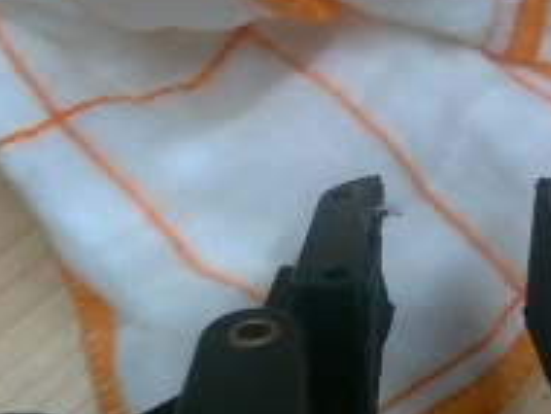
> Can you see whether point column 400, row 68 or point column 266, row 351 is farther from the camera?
That's point column 400, row 68.
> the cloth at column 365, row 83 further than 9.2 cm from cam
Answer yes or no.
yes
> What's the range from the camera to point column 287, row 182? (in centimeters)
Point column 287, row 182 sits about 13.3 cm away.
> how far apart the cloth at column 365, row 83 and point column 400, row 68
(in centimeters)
Approximately 0.9 cm.
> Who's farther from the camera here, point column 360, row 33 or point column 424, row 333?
Point column 360, row 33 sits farther back.
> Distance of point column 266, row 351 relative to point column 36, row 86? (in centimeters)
About 9.7 cm.
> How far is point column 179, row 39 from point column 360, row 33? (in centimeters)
Somewhere around 4.2 cm.
